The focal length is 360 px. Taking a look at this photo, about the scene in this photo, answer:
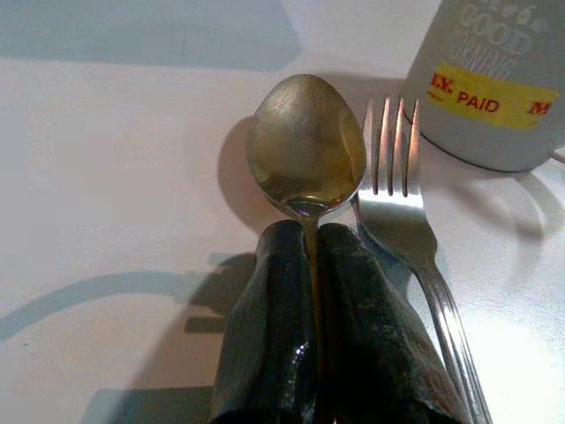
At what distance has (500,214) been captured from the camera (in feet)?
0.473

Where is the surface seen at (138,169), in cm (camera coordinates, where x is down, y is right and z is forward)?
(-1.6, -5.2, 12.7)

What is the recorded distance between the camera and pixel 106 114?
0.144m

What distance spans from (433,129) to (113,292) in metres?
0.135

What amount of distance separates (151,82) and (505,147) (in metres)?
0.154

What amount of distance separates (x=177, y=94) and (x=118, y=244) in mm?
81

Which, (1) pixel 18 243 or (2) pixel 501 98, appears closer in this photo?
(1) pixel 18 243

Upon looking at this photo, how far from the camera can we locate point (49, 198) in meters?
0.114

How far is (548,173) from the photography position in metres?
0.164

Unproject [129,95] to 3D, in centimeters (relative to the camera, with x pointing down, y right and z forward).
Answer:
(-5.1, -6.7, 15.3)

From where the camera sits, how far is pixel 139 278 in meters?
0.102

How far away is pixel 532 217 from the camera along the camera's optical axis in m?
0.146

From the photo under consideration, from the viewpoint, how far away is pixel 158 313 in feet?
0.320

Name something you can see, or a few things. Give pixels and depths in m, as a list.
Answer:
- metal spoon (305, 145): 0.126 m
- fork (399, 194): 0.132 m

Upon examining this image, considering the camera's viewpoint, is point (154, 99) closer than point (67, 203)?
No

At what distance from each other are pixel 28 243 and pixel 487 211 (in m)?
0.162

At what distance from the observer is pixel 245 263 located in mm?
111

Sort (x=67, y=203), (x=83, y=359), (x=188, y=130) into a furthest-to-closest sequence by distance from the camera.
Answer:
(x=188, y=130) → (x=67, y=203) → (x=83, y=359)
